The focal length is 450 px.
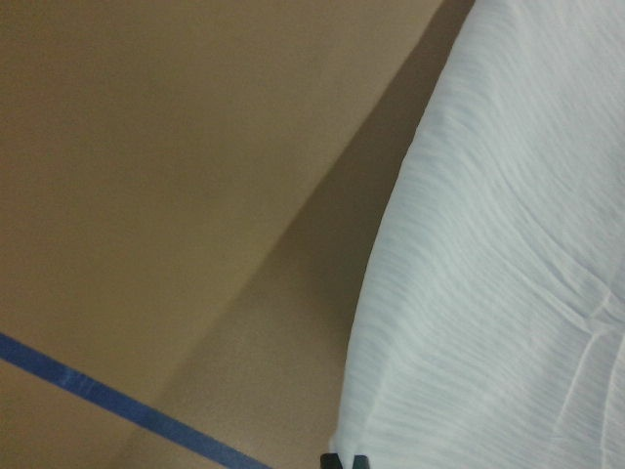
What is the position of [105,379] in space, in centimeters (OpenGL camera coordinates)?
(-10.0, -6.9, -21.9)

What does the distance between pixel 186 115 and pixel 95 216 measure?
0.064 metres

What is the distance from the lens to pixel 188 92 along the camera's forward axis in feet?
0.712

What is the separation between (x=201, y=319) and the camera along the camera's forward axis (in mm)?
228

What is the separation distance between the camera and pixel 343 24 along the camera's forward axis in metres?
0.233

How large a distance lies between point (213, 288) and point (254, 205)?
47 millimetres

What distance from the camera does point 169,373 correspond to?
22.6 cm

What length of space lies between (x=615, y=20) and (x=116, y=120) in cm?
28.3

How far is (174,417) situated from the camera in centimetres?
22.8

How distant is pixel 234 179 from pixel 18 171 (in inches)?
3.75

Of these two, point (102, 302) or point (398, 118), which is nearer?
point (102, 302)

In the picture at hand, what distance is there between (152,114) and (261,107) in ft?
0.169

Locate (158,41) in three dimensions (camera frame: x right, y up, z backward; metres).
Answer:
(-0.072, 0.091, -0.212)

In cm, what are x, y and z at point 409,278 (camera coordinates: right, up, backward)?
(4.8, -2.1, -22.5)

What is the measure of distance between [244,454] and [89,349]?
9.6cm

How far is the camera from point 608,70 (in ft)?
0.864

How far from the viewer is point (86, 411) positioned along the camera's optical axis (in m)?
0.217

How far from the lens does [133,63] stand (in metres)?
0.210

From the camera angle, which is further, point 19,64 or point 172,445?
point 172,445

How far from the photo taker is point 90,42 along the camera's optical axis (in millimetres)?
204
